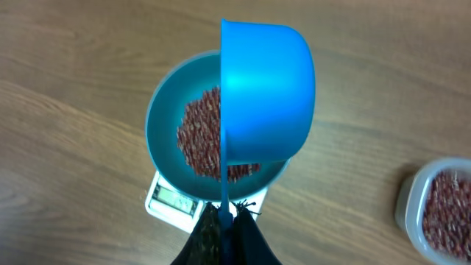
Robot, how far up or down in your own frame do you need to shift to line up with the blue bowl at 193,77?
0.7 cm up.
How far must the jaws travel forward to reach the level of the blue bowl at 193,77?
23.3 cm.
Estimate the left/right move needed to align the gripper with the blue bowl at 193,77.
5.2 cm left.
